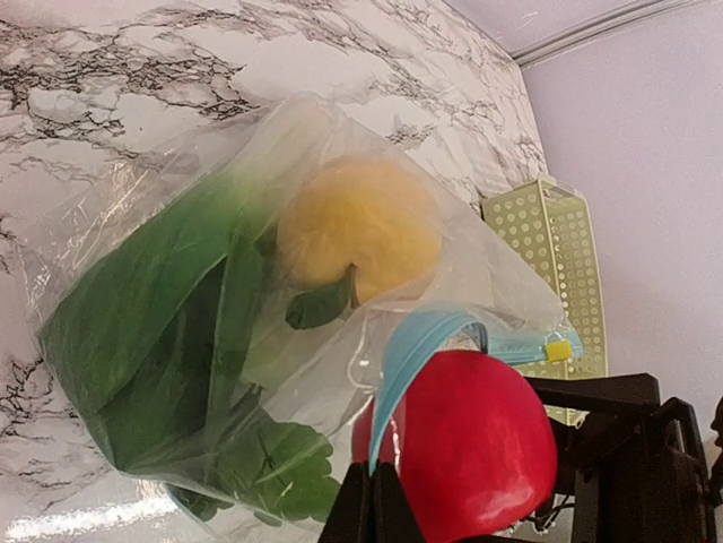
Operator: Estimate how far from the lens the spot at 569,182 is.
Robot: 0.656 m
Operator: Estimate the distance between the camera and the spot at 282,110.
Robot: 0.258 m
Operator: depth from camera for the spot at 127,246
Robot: 0.172 m
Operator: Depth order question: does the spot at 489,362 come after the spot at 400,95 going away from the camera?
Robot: no
